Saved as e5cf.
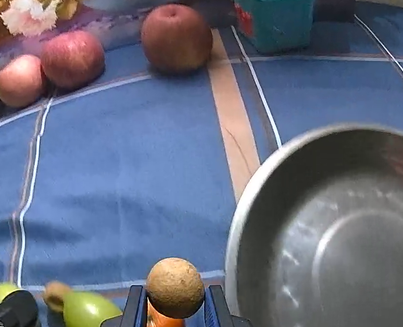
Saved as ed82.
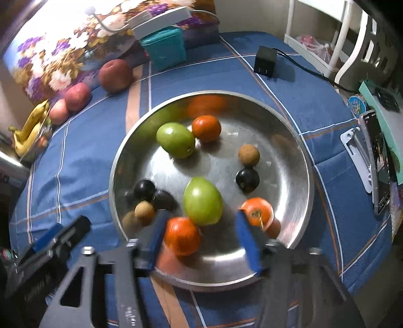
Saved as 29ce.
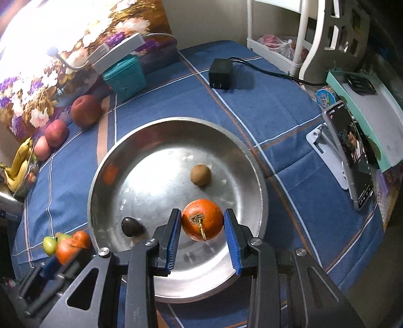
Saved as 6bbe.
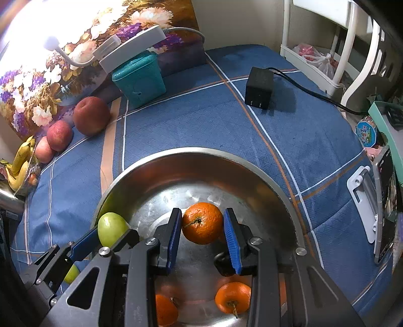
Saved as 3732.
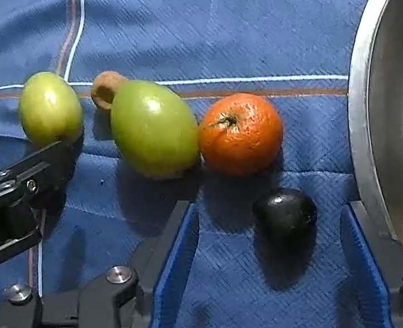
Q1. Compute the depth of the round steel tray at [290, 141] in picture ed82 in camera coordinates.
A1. Around 155 millimetres.

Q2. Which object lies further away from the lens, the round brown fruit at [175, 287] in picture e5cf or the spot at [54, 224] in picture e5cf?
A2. The spot at [54, 224] in picture e5cf.

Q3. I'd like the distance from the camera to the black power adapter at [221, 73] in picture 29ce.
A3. Around 224 millimetres.

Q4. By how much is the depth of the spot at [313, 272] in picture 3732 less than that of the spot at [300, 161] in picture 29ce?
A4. 47 millimetres.

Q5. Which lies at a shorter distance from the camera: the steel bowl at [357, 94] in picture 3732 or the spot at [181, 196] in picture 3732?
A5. The steel bowl at [357, 94] in picture 3732.

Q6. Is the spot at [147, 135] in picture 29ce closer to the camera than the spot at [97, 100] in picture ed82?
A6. Yes.

